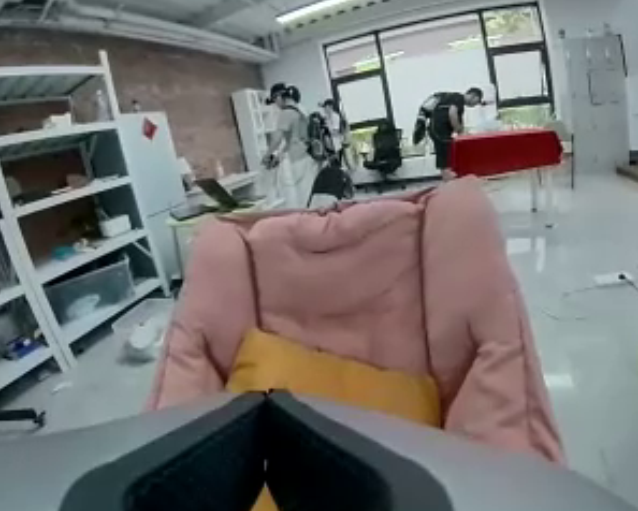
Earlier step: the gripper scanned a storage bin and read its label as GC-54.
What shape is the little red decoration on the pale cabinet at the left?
The little red decoration is diamond-shaped.
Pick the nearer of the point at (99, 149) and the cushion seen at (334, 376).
cushion seen at (334, 376)
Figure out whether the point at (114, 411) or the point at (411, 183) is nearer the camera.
point at (114, 411)
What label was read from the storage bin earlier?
The label read from the storage bin was GC-54.
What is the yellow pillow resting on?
The yellow pillow is resting on the padded pink chair.
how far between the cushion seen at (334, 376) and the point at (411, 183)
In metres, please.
4.71
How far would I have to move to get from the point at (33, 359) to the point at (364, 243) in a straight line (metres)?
2.05
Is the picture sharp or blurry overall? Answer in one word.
Blurry
